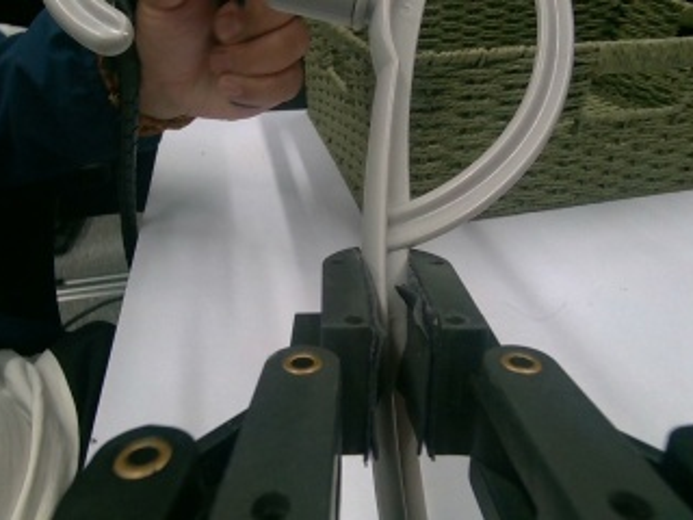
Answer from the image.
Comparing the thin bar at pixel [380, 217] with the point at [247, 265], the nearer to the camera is the thin bar at pixel [380, 217].
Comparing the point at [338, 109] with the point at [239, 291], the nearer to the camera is the point at [239, 291].
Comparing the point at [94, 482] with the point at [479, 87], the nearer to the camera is the point at [94, 482].
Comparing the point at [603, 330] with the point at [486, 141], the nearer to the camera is the point at [603, 330].
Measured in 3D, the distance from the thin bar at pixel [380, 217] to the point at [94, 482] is 7 cm.
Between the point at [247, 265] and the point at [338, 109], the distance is 17 cm.
